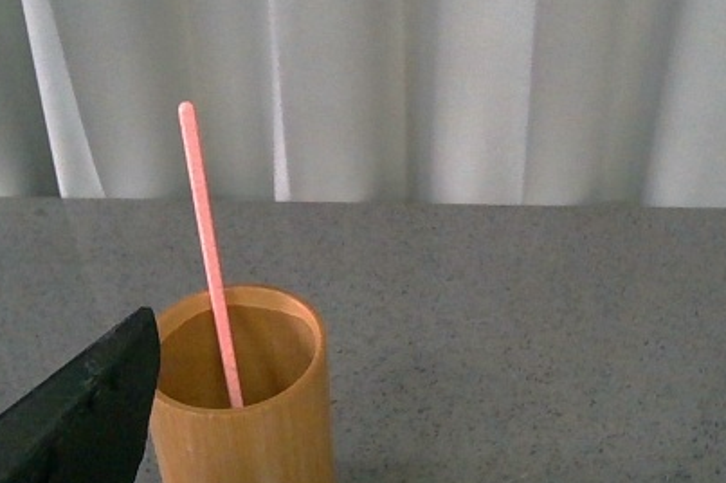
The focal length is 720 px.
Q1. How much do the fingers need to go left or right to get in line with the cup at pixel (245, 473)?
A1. Left by 6.3 cm

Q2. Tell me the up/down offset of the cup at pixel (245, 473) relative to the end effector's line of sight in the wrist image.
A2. Down by 18.4 cm

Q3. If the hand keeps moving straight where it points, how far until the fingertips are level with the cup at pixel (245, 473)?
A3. About 11.4 cm

